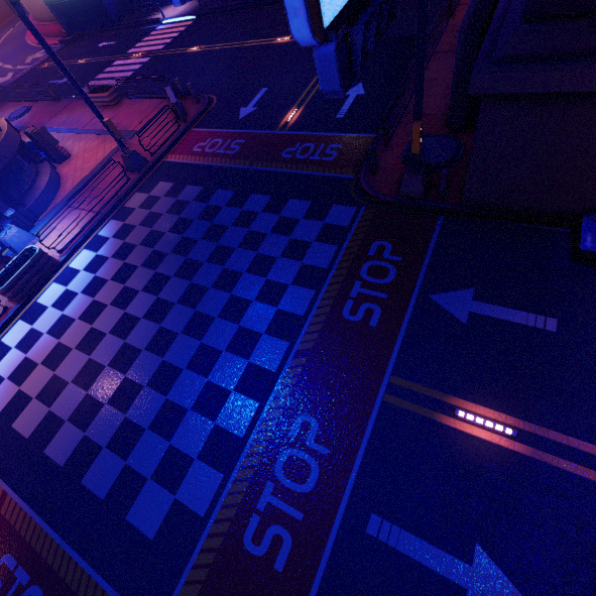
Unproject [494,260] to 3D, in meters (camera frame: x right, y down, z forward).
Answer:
(5.49, -1.05, 8.88)

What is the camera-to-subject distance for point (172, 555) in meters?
7.18

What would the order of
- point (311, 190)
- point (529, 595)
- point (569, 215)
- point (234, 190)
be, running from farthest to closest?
1. point (234, 190)
2. point (311, 190)
3. point (569, 215)
4. point (529, 595)

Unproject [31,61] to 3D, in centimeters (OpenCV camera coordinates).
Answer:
(-2947, -2630, 3637)

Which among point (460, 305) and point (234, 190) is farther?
point (234, 190)

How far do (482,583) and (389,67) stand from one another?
64.0 feet

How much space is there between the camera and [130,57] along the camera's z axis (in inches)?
1088

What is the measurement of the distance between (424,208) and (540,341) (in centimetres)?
523

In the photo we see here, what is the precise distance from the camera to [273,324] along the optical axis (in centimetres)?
968

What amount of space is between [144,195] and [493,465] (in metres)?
16.6

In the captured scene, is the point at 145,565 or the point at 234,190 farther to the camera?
the point at 234,190

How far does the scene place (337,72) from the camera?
161 inches

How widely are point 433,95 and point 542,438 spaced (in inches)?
524

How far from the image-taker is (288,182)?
13.1 m

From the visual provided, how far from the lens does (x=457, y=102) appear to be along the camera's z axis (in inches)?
434

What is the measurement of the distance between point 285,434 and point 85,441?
592 centimetres

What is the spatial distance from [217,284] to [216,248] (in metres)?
1.74

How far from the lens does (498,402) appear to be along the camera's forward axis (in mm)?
7043

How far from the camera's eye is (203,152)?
52.9 feet

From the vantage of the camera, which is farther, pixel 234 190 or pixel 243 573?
pixel 234 190

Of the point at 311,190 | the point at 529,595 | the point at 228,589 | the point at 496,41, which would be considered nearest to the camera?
the point at 529,595

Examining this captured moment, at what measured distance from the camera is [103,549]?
7.63 metres

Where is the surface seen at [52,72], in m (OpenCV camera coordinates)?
(-23.55, -21.77, 31.55)
